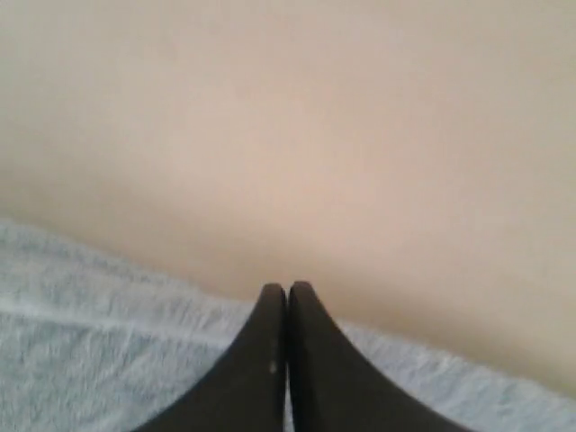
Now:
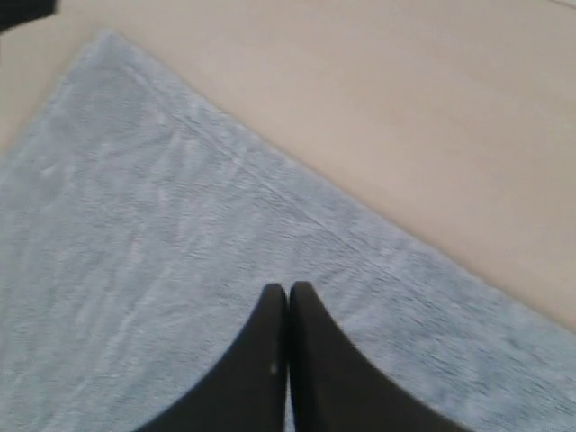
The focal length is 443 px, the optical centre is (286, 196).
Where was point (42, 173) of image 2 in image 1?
out of view
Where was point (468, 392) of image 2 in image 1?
hidden
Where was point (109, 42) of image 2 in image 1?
out of view
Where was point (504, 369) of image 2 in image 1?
hidden
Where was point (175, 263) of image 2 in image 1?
out of view
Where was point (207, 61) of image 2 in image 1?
out of view
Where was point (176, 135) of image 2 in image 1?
out of view
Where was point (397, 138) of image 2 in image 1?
[180, 77]
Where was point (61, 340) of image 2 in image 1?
out of view
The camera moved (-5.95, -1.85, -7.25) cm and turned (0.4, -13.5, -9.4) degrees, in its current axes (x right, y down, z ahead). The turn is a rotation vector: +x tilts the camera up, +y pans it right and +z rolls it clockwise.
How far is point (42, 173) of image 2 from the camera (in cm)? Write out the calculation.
Same point in image 1: out of view, so can't triangulate
Estimated depth ≈ 36.6 cm
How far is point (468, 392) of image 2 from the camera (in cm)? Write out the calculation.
Same point in image 1: hidden, so can't triangulate
Estimated depth ≈ 21.5 cm
